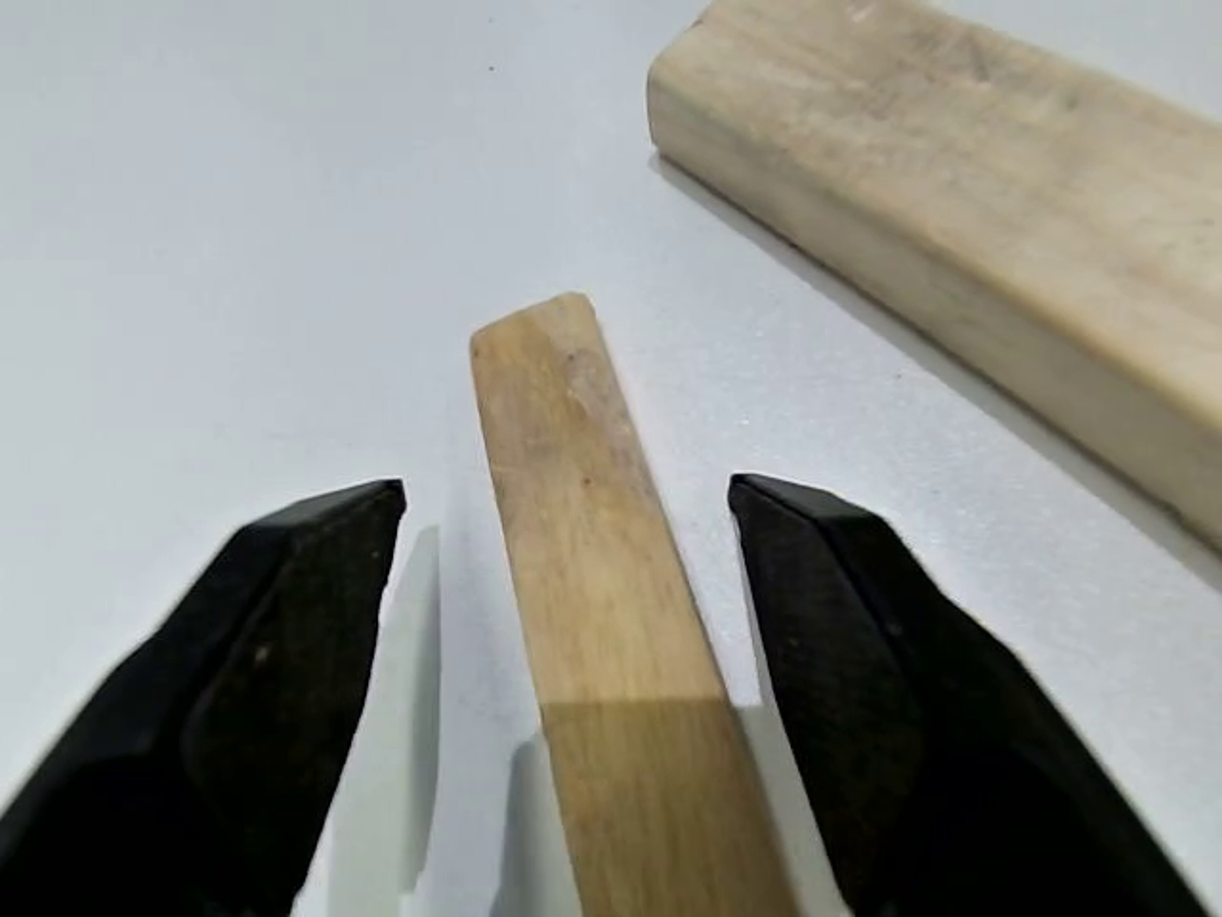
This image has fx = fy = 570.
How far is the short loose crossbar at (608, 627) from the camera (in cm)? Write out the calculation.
True size ≈ 2.6 cm
Edges: (528, 652), (694, 601)
Size in pixels = √((694 - 528)² + (652 - 601)²) = 174 px
Distance from the camera = focal length × true size / size in pixels = 570 × 2.6 / 174 = 8.5 cm
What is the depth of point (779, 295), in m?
0.110
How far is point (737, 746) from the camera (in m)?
0.076
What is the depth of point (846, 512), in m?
0.072
